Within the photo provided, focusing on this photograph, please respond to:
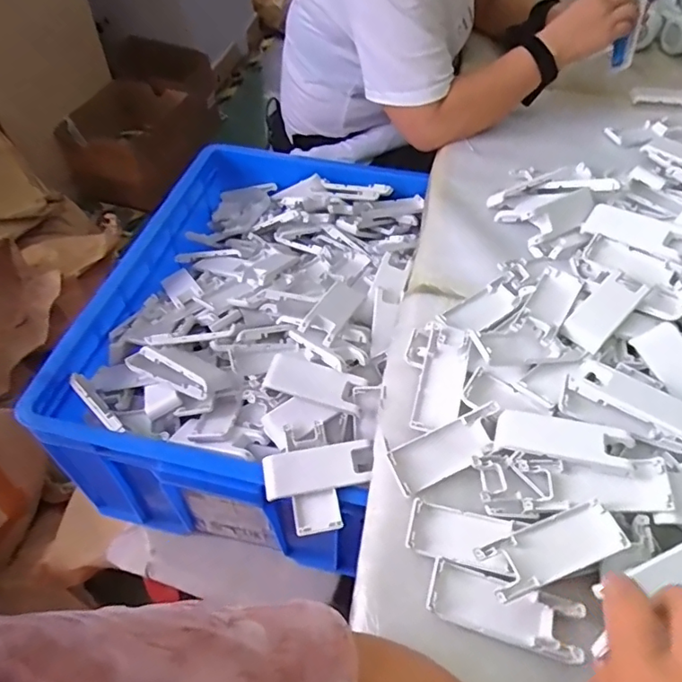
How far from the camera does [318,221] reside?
78.1 cm

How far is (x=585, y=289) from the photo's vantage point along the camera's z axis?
52.9 centimetres

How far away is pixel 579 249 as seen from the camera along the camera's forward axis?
1.916 ft

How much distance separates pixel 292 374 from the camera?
534 mm

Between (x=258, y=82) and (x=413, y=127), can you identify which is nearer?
(x=413, y=127)

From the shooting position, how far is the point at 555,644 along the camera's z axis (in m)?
0.361

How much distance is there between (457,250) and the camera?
614mm

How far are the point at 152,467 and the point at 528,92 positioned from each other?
0.673 metres

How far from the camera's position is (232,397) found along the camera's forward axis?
57.0cm

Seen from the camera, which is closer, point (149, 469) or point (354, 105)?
point (149, 469)

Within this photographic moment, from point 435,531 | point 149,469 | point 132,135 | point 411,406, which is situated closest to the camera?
point 435,531

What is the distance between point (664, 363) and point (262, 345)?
0.384 metres

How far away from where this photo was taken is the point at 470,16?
0.869m

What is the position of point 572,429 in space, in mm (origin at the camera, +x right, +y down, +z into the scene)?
(185, 71, 430)

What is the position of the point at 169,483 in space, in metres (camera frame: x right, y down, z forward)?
(-0.167, 0.138, 0.522)

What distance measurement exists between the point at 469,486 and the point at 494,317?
0.611ft

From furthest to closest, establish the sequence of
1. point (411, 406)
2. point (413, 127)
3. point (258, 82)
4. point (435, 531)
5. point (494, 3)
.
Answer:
point (258, 82), point (494, 3), point (413, 127), point (411, 406), point (435, 531)

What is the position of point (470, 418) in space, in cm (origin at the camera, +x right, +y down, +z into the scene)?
(10.8, 6.5, 44.8)

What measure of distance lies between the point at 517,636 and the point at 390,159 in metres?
0.723

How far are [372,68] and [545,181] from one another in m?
0.278

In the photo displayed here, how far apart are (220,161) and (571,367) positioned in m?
0.595

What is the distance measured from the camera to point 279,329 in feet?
1.912
